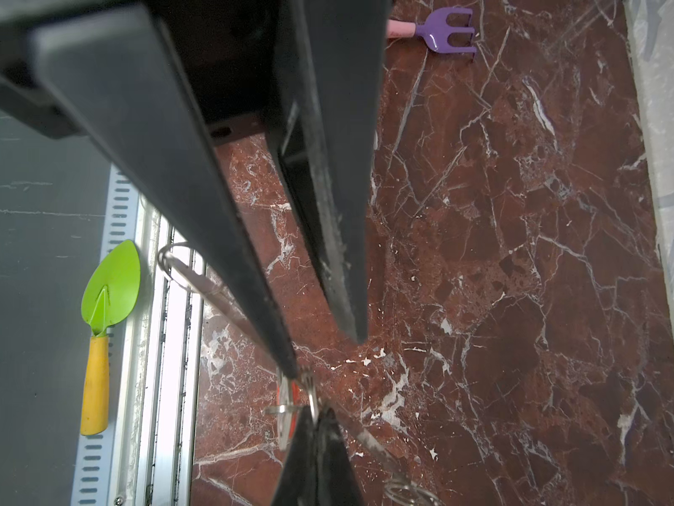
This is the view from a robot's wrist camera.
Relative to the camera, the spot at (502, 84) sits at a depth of 495 mm.
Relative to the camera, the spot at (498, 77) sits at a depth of 496 mm.
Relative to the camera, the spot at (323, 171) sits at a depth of 63 mm.
